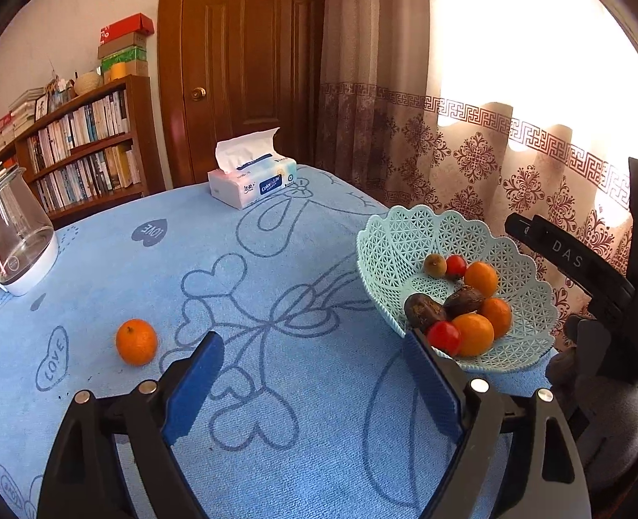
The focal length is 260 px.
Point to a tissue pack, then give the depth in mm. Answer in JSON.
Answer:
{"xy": [253, 183], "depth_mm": 372}

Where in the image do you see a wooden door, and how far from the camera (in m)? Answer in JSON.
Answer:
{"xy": [240, 70], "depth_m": 0.961}

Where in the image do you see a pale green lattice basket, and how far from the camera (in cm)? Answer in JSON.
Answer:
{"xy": [400, 246], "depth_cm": 28.0}

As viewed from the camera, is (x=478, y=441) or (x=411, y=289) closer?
(x=478, y=441)

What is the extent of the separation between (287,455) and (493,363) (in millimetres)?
174

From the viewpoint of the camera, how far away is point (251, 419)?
0.492 feet

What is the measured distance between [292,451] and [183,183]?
1.396m

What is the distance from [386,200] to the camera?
1.009 metres

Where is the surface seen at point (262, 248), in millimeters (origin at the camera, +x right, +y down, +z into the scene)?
(-67, -13, 300)

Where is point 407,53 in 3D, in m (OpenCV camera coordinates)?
(0.310, -0.714, 0.647)

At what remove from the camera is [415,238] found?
290mm

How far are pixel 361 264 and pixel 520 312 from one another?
0.184 m

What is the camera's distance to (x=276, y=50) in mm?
941

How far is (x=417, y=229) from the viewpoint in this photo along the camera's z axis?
0.290 m

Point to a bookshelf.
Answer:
[85, 145]

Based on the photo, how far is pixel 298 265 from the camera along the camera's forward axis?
28.0cm

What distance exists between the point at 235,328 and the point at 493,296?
27.3 cm

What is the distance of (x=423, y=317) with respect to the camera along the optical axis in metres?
0.192

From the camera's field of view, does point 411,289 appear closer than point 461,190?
Yes

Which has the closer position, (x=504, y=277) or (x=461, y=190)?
(x=504, y=277)

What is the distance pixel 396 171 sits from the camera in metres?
0.931

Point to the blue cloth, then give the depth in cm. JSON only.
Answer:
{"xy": [274, 448], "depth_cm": 13.5}
